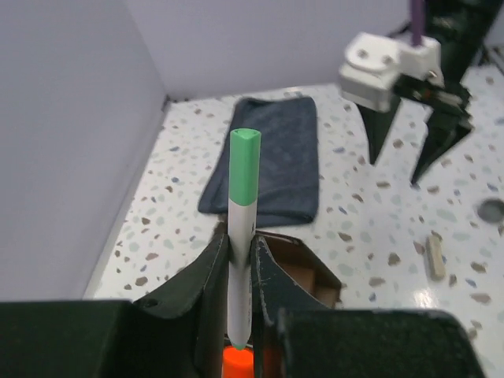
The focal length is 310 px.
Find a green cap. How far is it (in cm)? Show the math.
Pixel: (246, 139)
Edges: (243, 205), (245, 128)
Apparent size = √((245 - 243)² + (205 - 128)²) = 77 px
Actual size ≈ 3.1 cm
Depth = focal length × actual size / apparent size = 310 × 3.1 / 77 = 12.5 cm
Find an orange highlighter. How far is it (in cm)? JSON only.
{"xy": [237, 361], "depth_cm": 23.0}
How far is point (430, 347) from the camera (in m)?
0.031
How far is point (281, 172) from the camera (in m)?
0.524
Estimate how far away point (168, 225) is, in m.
0.510
